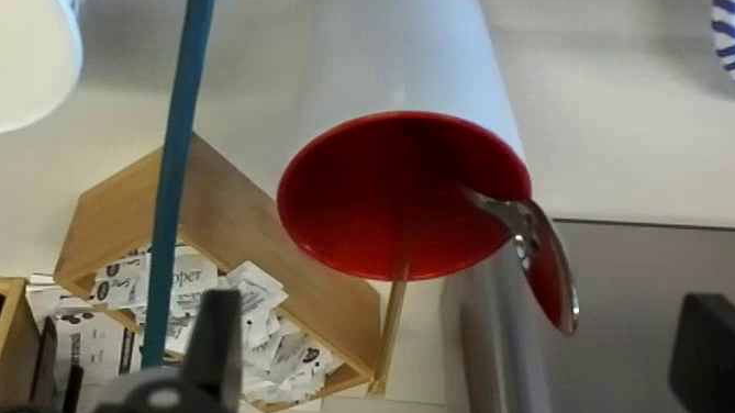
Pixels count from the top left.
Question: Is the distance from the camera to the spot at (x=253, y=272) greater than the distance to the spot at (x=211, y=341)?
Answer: Yes

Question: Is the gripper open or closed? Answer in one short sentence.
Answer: The gripper is open.

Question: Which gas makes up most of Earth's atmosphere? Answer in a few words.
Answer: Nitrogen.

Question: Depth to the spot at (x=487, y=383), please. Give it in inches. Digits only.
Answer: 16.2

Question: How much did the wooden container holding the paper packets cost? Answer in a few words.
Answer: Can't tell from the photo.

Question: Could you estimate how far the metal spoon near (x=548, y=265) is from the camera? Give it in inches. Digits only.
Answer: 10.4

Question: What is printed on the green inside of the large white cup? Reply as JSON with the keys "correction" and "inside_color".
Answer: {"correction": "The inside of the cup is not green, and no print can be seen on it.", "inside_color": "red"}

